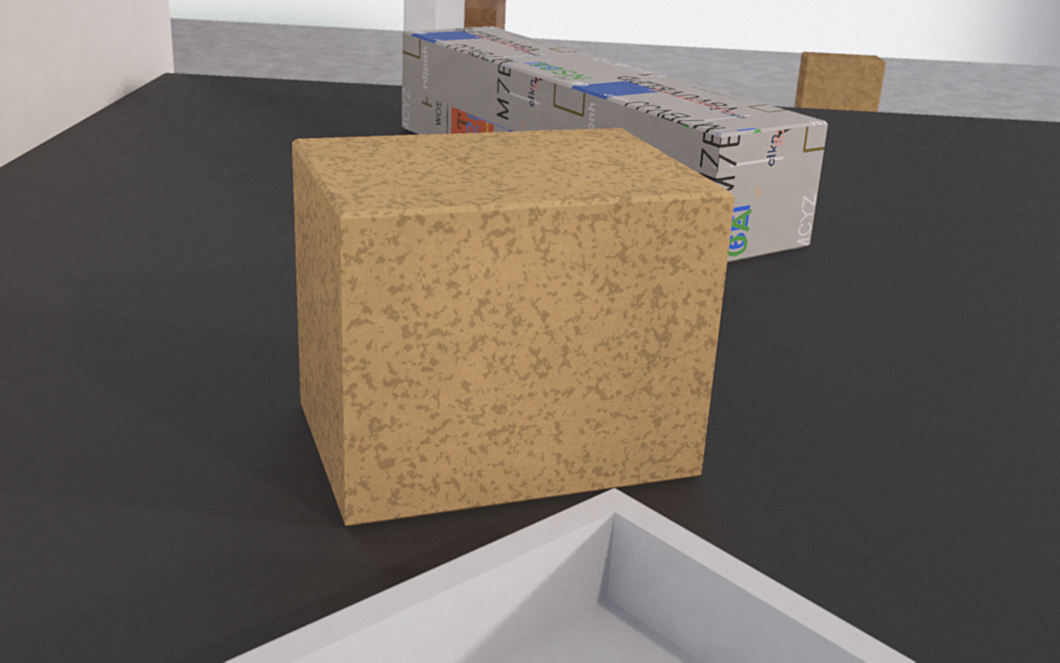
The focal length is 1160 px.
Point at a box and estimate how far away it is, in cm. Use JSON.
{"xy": [503, 315], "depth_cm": 19.0}
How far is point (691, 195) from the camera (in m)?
0.194
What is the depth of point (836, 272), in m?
0.328
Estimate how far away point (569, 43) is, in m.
4.668
